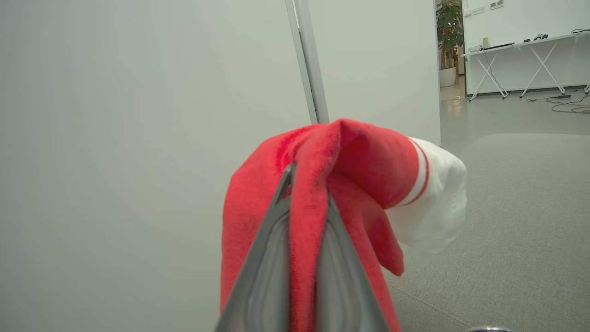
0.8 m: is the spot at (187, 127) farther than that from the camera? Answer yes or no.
No
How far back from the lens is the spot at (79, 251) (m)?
Roughly 0.390 m
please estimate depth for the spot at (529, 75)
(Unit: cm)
Roughly 281.9 cm
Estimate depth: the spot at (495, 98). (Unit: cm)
Roughly 316.0 cm
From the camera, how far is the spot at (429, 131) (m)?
Roughly 1.274 m
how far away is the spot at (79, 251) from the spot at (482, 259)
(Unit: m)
Roughly 0.789 m
